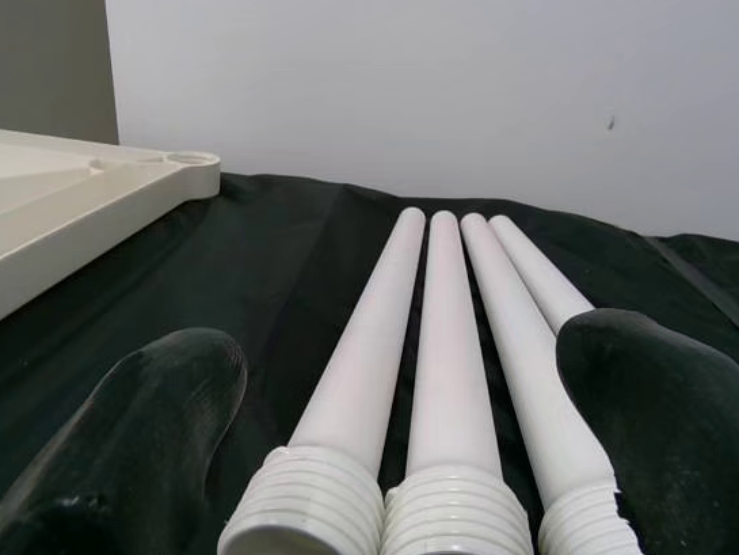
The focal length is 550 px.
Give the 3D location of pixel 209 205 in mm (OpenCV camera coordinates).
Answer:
(-152, -68, 513)

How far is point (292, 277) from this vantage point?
357mm

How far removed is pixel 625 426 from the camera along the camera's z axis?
8.1 cm

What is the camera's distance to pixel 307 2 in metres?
0.554

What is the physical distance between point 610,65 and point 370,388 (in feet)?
1.561

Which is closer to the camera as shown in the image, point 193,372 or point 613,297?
point 193,372

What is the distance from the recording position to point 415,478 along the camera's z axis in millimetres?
164

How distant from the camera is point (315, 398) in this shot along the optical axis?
218 millimetres

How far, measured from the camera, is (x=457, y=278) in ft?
1.142

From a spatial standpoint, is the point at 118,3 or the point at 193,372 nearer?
the point at 193,372

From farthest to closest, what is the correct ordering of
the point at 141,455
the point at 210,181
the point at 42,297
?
the point at 210,181
the point at 42,297
the point at 141,455

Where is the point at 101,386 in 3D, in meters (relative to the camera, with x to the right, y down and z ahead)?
(-0.035, 0.014, 0.071)

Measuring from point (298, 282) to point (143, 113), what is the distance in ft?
1.266

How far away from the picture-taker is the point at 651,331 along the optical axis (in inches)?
3.22

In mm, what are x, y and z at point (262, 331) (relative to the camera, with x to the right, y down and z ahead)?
(-57, 29, 288)

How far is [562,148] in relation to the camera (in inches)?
22.80

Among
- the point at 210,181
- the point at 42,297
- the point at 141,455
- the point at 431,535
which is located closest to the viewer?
the point at 141,455

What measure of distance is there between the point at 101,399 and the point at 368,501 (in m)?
0.110

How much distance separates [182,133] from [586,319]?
60.0 centimetres

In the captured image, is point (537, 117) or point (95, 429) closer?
point (95, 429)

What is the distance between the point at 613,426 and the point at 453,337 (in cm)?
17.6

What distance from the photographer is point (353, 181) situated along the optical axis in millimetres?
613

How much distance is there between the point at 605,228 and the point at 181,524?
1.823 feet
